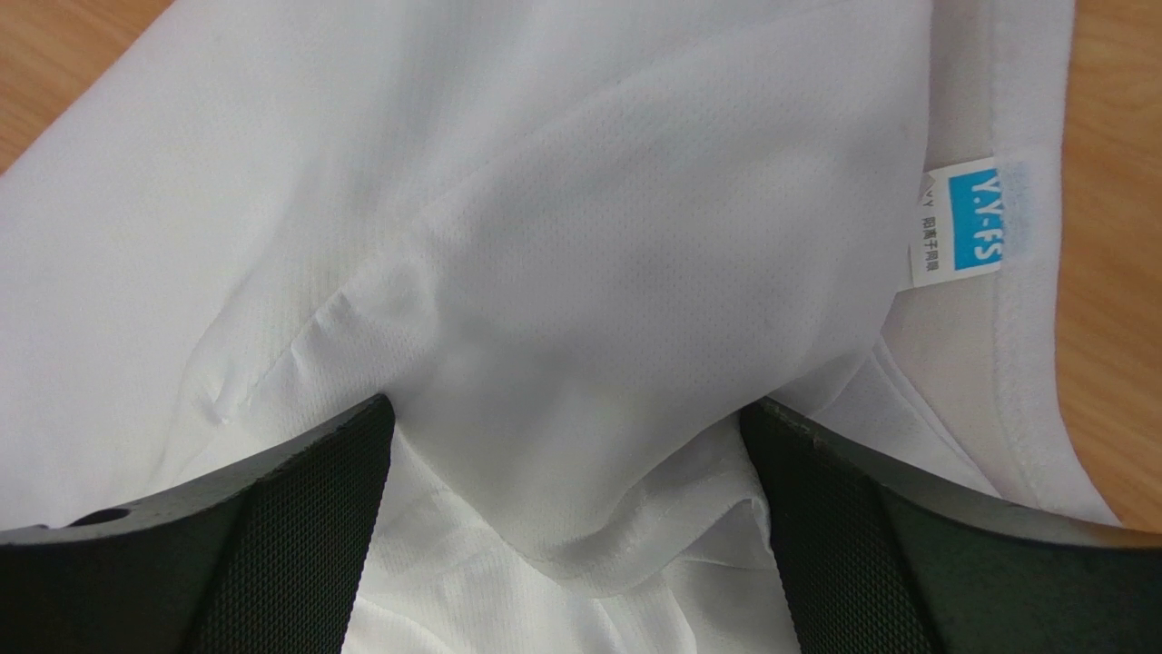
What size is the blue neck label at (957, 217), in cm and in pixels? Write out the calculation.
True span: about 2.5 cm
Opposite edges: (957, 163), (957, 279)
Apparent span = 279 - 163 = 116 px
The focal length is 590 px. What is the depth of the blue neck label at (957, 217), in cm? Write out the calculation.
Distance from the camera = focal length * true span / apparent span = 590 * 2.5 / 116 = 12.7 cm
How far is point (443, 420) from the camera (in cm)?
14.0
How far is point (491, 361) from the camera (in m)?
0.132
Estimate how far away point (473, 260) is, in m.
0.125
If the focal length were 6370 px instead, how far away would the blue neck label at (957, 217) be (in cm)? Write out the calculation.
Distance from the camera = focal length * true span / apparent span = 6370 * 2.5 / 116 = 137.3 cm
